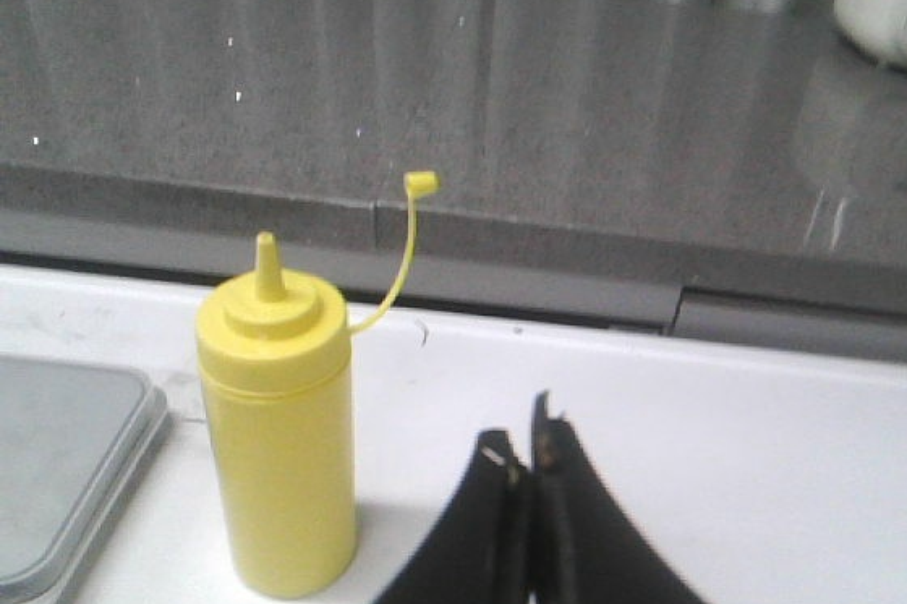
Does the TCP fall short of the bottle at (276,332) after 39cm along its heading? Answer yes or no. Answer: No
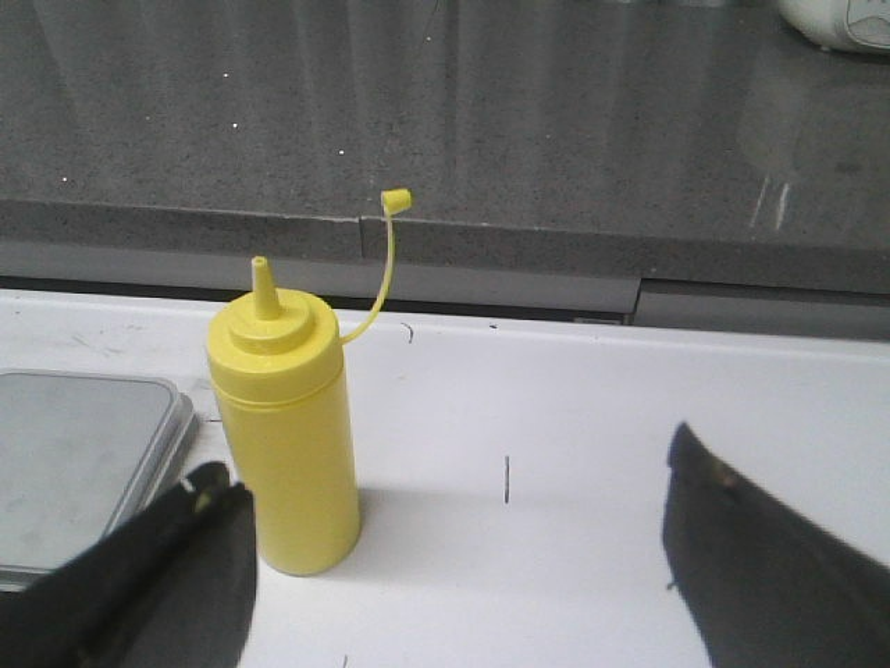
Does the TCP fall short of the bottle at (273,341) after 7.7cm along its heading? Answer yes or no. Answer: Yes
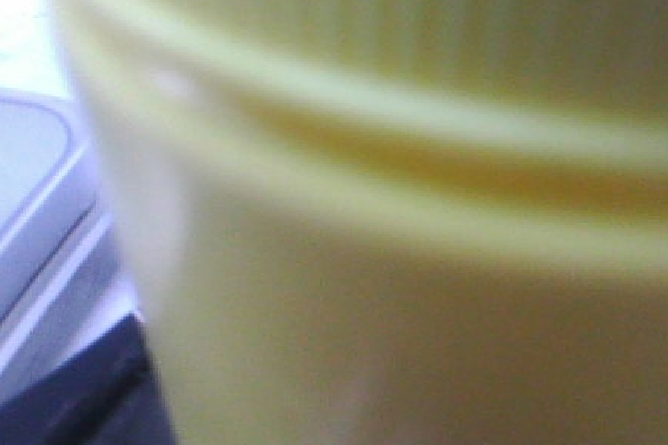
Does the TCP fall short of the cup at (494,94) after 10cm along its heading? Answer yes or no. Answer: No
